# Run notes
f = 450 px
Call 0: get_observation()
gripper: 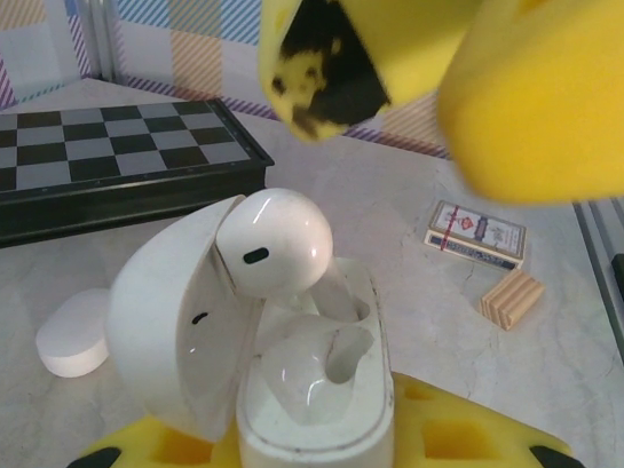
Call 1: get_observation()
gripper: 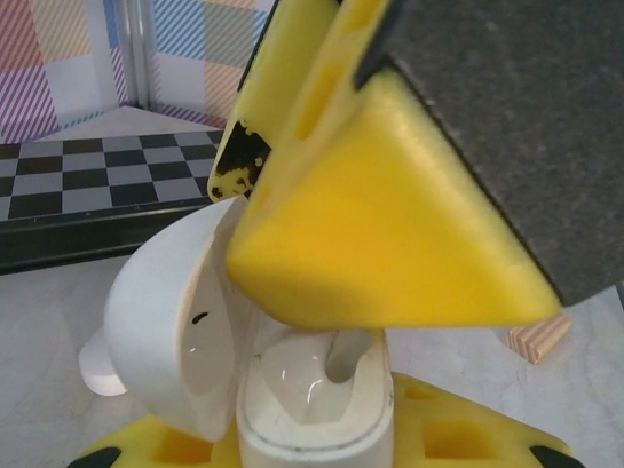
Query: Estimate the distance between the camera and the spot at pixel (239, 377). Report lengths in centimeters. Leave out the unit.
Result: 6.1
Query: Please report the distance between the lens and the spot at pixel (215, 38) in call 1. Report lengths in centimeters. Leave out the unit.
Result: 70.4
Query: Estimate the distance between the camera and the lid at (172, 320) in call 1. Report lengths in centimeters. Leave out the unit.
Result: 4.9
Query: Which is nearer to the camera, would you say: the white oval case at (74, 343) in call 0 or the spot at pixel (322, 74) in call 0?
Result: spot at pixel (322, 74) in call 0
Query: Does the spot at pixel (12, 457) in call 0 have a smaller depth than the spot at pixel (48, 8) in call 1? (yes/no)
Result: yes
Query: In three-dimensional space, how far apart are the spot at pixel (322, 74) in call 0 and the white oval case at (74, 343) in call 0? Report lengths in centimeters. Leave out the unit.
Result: 25.8
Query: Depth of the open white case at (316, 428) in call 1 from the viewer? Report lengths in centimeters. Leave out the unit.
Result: 5.2
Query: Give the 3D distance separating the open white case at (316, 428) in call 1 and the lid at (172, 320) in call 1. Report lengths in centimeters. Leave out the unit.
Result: 2.1
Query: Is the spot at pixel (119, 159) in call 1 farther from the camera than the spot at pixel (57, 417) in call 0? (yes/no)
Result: yes
